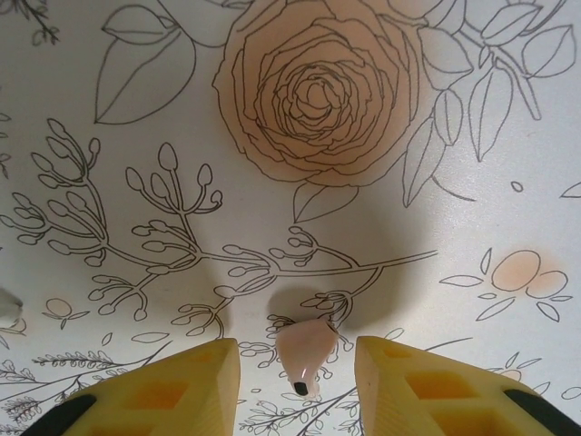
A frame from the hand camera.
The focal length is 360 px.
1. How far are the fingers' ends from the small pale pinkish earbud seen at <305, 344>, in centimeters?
0.3
